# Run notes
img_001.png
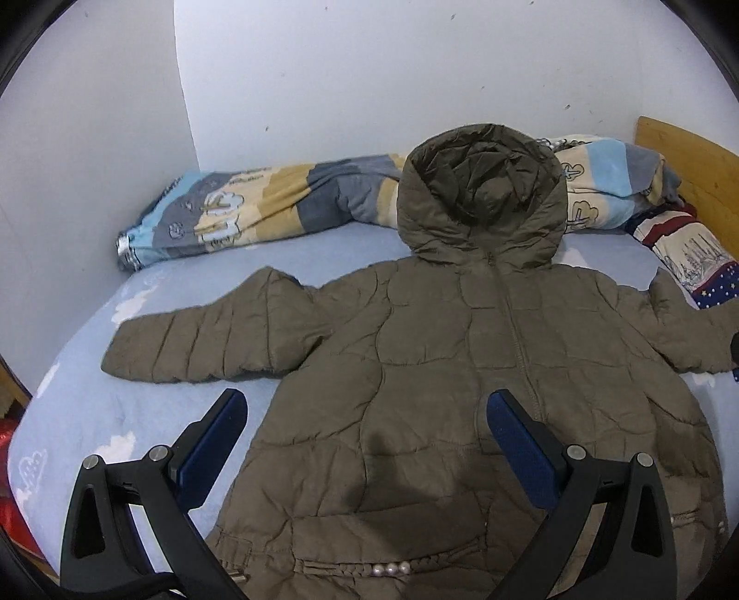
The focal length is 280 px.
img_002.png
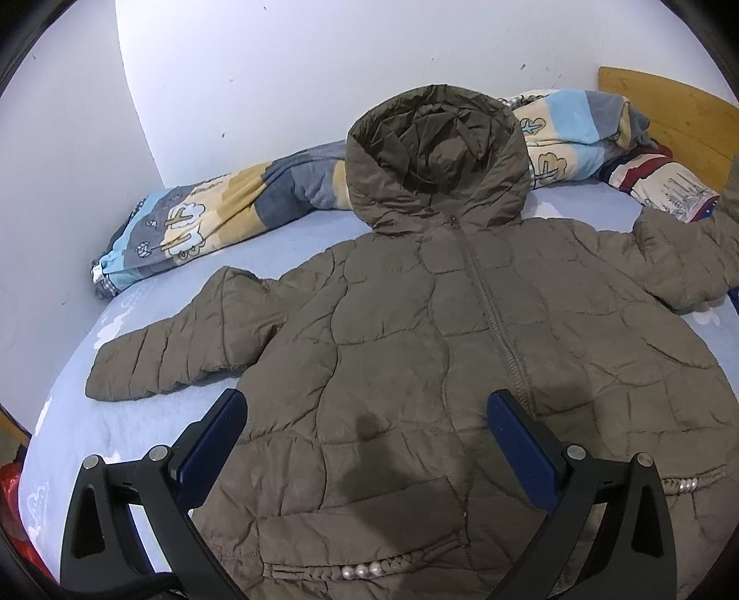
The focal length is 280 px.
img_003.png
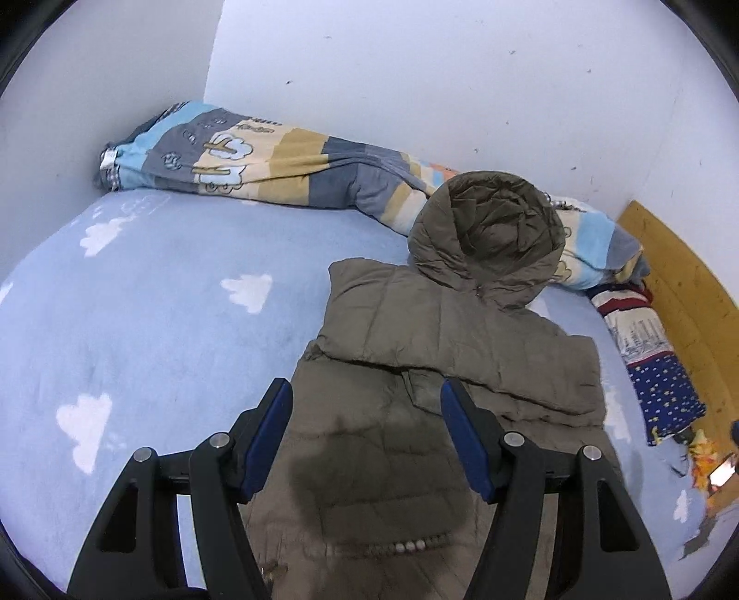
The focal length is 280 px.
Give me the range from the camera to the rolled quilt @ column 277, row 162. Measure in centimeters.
52.3 cm
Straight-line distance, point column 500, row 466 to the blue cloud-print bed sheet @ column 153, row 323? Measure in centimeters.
38.4 cm
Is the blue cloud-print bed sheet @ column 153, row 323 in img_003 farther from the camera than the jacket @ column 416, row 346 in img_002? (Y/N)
Y
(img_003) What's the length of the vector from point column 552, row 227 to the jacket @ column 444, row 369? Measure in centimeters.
37.9 cm
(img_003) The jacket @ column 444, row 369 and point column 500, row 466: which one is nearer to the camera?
point column 500, row 466
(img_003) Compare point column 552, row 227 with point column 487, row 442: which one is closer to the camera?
point column 487, row 442
